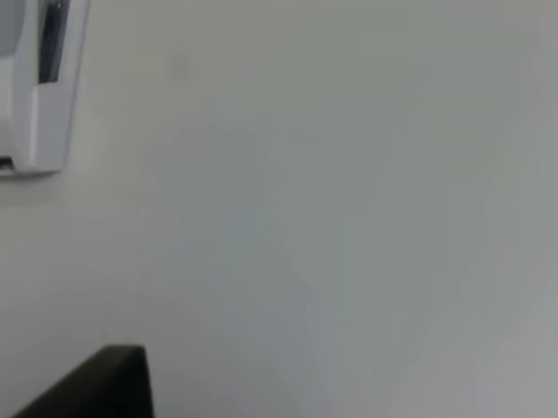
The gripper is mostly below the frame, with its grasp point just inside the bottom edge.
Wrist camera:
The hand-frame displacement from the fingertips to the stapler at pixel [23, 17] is 180 mm to the left, 1 mm up and 299 mm forward.
